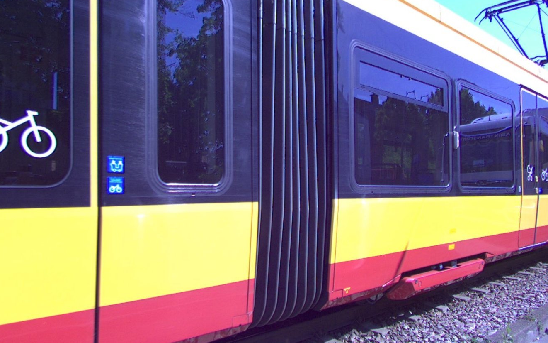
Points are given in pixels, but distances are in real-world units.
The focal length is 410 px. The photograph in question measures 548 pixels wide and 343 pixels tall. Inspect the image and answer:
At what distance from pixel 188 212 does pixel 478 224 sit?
404 centimetres

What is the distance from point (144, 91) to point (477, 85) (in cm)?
443

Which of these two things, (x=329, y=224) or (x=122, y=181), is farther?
(x=329, y=224)

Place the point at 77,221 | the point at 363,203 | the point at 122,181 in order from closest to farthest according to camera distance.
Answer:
the point at 77,221 < the point at 122,181 < the point at 363,203

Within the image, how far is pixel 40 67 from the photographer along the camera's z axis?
189 cm

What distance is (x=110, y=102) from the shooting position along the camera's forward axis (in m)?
2.30

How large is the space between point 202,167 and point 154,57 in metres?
0.71

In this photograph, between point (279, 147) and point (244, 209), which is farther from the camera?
point (279, 147)

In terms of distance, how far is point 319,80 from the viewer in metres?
3.30

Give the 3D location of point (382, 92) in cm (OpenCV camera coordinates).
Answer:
(96, -67, 373)

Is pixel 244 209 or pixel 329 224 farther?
pixel 329 224

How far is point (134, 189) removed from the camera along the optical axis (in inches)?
92.9

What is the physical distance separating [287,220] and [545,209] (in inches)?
235

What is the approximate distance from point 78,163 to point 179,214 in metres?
0.76

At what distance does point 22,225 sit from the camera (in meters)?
1.82

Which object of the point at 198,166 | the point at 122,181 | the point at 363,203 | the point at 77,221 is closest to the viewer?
the point at 77,221

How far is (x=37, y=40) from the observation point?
192cm

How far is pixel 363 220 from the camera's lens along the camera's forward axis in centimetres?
358

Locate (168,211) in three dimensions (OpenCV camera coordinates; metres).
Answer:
(-0.65, 0.24, 2.49)

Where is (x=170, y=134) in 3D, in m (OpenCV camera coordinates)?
(-0.60, -0.20, 2.33)

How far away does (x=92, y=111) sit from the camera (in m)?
2.06

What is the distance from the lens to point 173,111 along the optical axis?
2.54 metres

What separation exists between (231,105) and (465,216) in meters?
3.45
